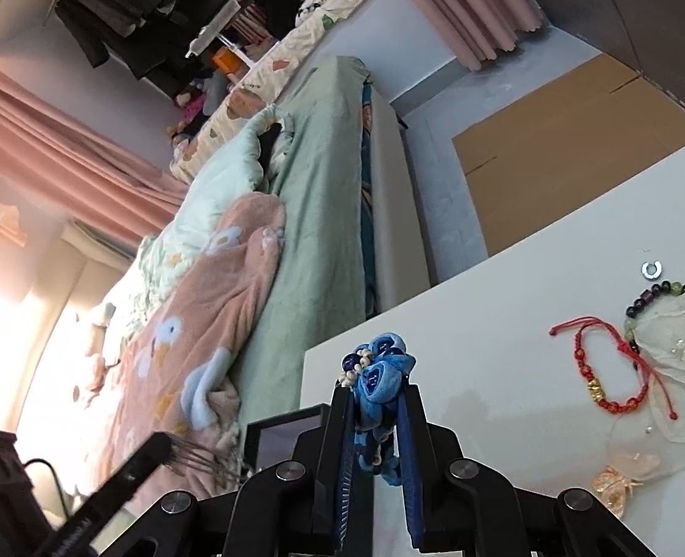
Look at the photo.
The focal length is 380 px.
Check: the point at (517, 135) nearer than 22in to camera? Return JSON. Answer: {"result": false}
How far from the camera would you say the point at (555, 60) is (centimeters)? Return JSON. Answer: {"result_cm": 102.8}
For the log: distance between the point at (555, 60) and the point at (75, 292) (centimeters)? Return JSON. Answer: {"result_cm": 270.8}
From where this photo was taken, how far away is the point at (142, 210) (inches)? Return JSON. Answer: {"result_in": 75.9}
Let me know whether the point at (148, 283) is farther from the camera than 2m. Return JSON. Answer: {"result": false}
